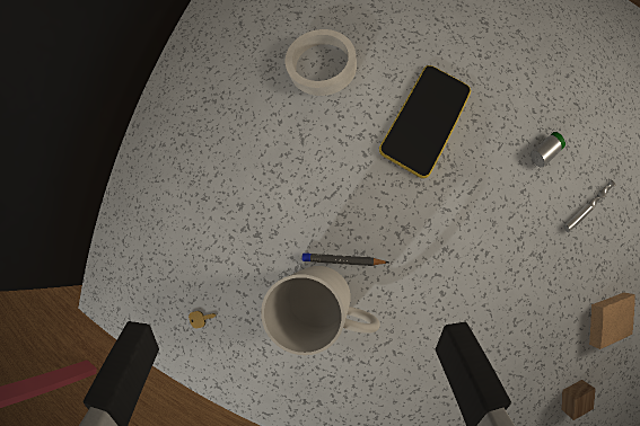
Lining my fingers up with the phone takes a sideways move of 16.0 centimeters to the right.
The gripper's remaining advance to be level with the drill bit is 20.0 centimeters.
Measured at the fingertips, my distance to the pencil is 27.8 centimeters.
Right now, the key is 35.8 centimeters from the gripper tips.
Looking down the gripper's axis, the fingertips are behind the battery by 23.8 centimeters.
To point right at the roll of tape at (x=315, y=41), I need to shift 2.5 centimeters to the right and 13.4 centimeters up.
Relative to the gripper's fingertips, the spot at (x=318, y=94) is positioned 2.8 centimeters to the right, 5.8 centimeters up and 35.6 centimeters forward.
